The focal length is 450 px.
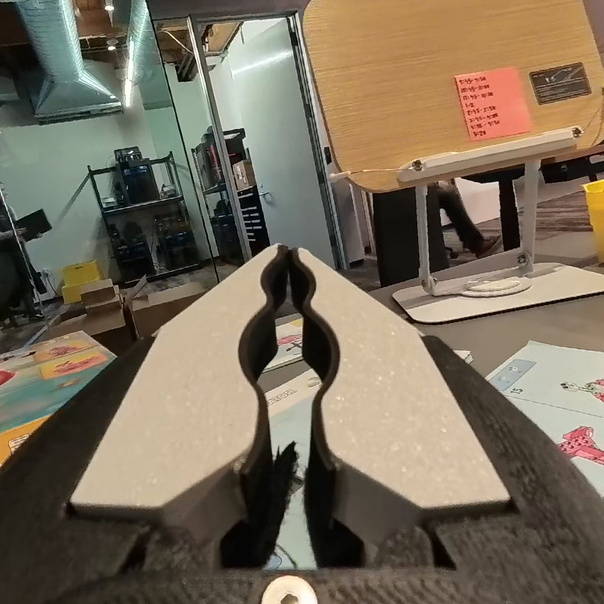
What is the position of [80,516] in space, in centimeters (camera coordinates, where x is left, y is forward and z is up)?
(3.1, 6.3, -3.0)

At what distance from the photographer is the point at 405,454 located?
0.237 ft

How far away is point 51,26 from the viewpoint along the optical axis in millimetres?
4141

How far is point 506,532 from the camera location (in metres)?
0.062

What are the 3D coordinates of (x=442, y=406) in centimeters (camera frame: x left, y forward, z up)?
(-2.5, 8.1, -1.8)

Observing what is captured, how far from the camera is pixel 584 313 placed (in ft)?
1.437

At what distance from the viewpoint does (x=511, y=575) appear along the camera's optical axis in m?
0.058

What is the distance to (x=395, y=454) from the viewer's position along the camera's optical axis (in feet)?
0.236

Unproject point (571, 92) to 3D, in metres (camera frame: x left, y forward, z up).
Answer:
(-0.312, 0.532, 0.243)

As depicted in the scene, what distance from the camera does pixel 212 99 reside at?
3.911 metres

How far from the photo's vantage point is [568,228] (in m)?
3.500

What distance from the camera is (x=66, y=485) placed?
0.218 ft
